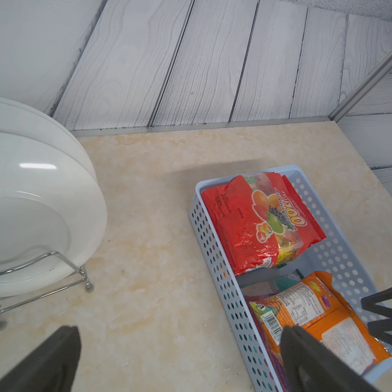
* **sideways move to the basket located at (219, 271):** 7.5 centimeters to the right
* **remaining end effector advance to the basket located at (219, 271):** 21.4 centimeters
